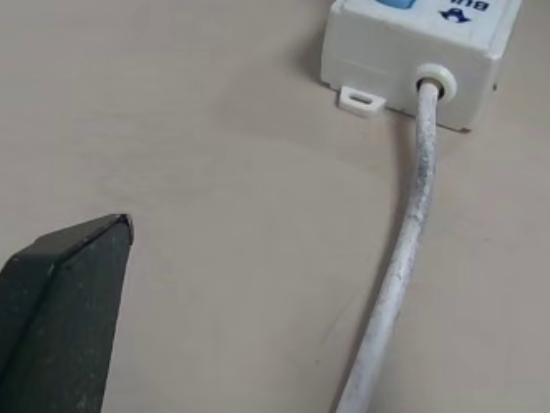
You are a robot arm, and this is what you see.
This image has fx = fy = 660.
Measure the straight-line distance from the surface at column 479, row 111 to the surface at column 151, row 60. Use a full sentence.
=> The vector from the surface at column 479, row 111 to the surface at column 151, row 60 has a length of 11.2 centimetres.
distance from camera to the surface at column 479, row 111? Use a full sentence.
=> In this image, the depth of the surface at column 479, row 111 is roughly 20.8 centimetres.
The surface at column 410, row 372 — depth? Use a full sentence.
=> The distance from the camera to the surface at column 410, row 372 is 15.7 centimetres.
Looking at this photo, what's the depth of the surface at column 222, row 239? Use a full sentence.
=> The surface at column 222, row 239 lies at roughly 17.6 centimetres from the camera.
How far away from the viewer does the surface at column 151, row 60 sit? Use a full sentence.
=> The camera sees the surface at column 151, row 60 at a depth of 22.7 centimetres.
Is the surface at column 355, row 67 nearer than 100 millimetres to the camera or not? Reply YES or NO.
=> NO.
